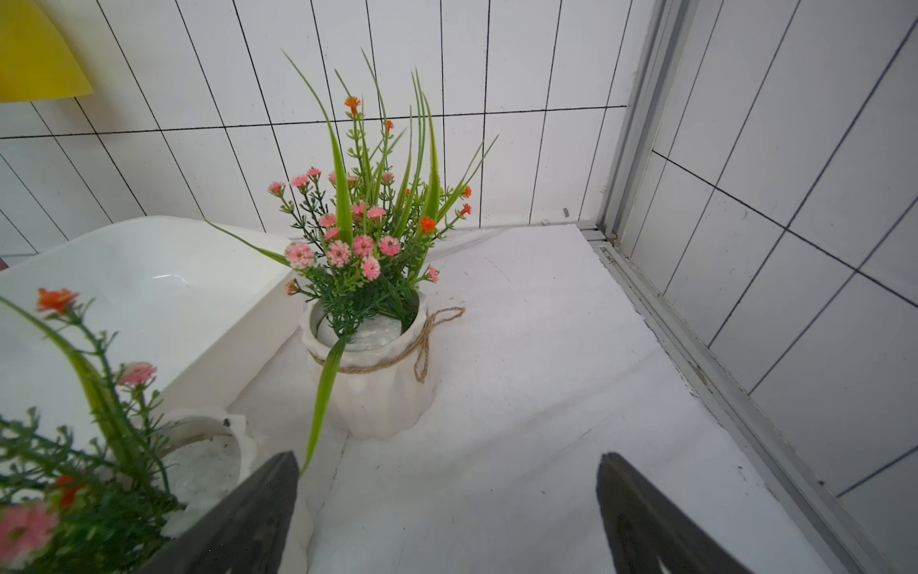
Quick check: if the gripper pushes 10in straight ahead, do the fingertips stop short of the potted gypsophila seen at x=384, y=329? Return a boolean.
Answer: False
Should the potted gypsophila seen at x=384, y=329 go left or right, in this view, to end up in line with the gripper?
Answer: right
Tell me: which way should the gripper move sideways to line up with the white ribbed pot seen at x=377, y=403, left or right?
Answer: left
